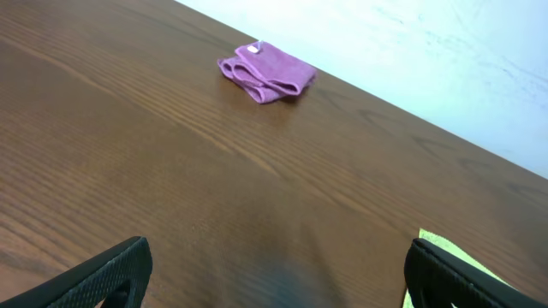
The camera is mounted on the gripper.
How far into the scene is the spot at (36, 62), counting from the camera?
roughly 13.1 inches
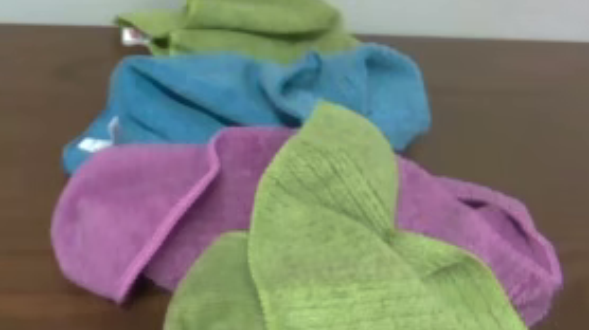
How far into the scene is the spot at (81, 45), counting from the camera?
roughly 21.6 inches
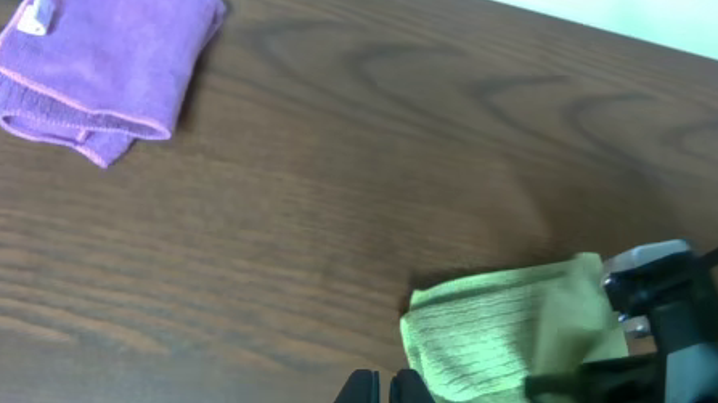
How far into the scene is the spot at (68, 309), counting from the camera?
roughly 13.7 inches
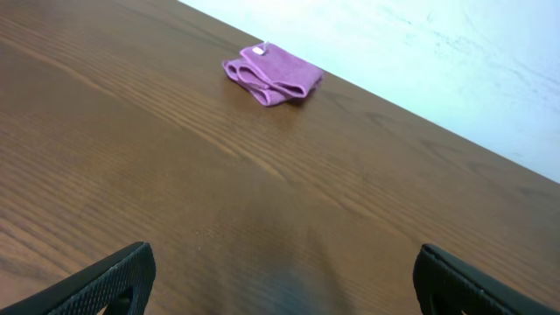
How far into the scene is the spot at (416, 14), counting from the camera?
roughly 20.4 inches
